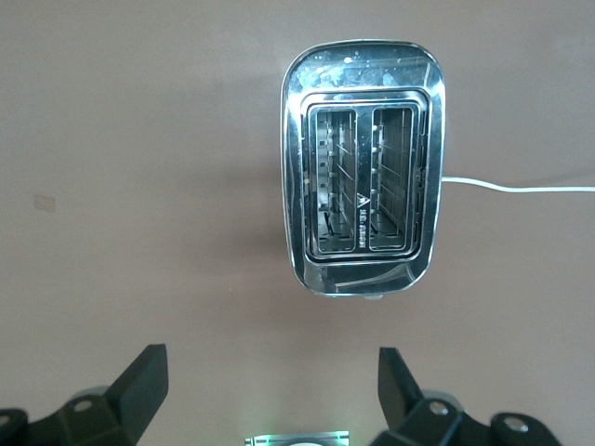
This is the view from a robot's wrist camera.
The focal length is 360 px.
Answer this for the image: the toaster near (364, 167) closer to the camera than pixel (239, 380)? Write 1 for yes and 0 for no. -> 1
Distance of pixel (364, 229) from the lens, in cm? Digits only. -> 36.3
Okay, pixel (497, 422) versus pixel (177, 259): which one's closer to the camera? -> pixel (497, 422)
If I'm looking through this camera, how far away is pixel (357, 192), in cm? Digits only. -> 35.2
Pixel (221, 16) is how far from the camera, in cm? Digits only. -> 46.2
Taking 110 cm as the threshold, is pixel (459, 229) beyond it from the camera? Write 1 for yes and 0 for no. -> 0
